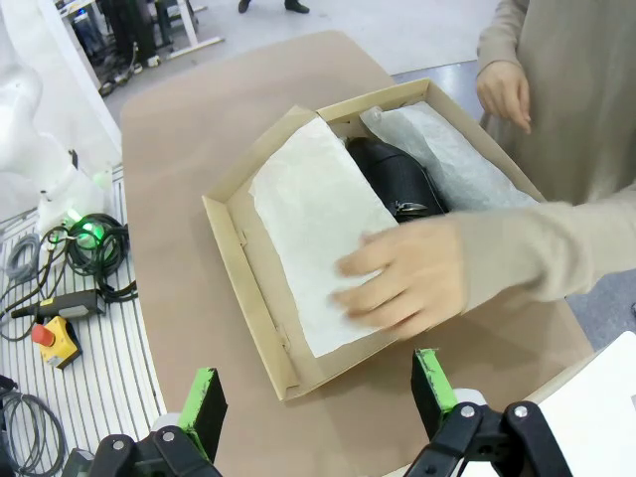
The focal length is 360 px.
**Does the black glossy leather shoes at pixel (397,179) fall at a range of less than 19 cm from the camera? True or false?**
False.

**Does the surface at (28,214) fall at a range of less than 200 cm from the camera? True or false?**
True.

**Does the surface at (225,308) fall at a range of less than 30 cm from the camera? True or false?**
False.

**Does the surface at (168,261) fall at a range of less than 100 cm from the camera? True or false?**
True.

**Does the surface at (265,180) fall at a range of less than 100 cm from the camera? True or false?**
True.

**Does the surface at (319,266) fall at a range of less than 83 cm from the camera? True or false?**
True.

